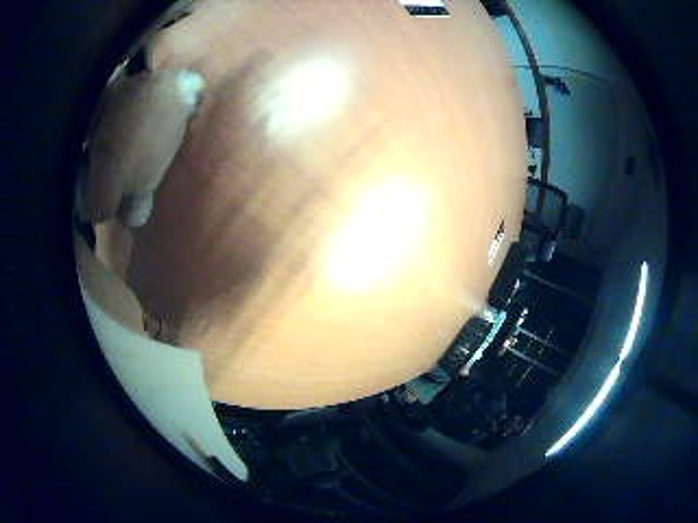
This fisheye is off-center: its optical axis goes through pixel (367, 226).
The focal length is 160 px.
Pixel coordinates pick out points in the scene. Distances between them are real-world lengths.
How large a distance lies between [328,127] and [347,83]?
0.04 m

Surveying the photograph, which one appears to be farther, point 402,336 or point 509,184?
point 509,184

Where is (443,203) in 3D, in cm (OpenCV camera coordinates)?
(11.2, -2.8, 22.8)

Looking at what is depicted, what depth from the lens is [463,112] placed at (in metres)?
0.20

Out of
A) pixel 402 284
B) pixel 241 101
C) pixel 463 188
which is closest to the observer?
pixel 241 101

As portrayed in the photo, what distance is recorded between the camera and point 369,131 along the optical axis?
0.13m

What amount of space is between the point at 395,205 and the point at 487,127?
0.31 meters

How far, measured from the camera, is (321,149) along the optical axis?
0.378ft

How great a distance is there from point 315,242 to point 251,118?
107 millimetres

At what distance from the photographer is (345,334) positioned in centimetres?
19.1

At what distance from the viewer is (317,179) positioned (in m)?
0.12

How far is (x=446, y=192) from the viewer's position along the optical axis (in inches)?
8.79

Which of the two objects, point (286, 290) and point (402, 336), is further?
point (402, 336)

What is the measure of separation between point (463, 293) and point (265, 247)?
1.821 feet

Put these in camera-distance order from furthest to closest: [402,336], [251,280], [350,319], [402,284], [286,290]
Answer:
[402,336] → [402,284] → [350,319] → [286,290] → [251,280]

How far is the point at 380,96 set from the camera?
0.415ft

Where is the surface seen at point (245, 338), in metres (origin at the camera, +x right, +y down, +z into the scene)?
(-0.124, 0.118, 0.114)

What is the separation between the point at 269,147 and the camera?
94 millimetres

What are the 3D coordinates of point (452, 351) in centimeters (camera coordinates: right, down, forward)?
(46.1, 70.8, 66.9)

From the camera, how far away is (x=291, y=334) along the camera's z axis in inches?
5.67

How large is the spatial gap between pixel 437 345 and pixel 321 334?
61.1 cm

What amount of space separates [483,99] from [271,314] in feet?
1.60

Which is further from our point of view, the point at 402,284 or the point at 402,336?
the point at 402,336
